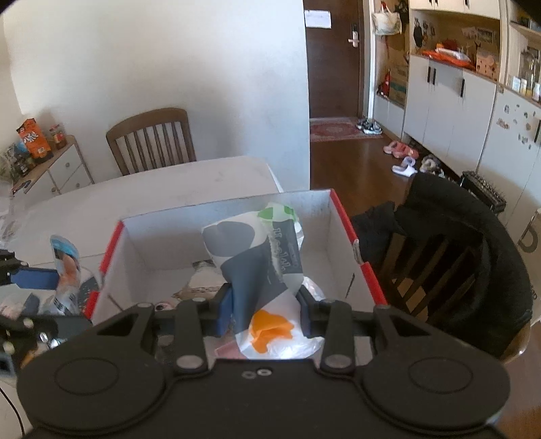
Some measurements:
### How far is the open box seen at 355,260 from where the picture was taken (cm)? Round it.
Looks like 23 cm.

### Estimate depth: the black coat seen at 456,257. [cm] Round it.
Around 42 cm.

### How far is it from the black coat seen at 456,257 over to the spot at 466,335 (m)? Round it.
I get 0.18 m.

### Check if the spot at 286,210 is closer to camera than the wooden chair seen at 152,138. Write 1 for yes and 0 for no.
1

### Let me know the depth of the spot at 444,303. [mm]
The camera is 435 mm from the spot at 444,303.

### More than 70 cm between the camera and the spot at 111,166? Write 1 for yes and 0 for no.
1

